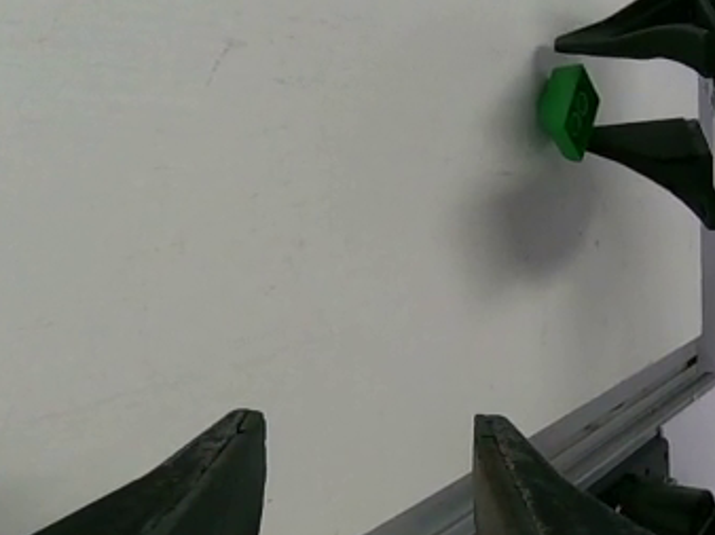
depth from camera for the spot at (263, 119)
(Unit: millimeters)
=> 323 mm
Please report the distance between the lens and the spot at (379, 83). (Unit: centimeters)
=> 37.9 cm
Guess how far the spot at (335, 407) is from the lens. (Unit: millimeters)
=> 354 mm
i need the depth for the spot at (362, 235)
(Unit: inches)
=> 14.5 in
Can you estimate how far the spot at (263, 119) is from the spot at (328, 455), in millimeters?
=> 141 mm
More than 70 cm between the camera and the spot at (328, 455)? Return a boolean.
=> false
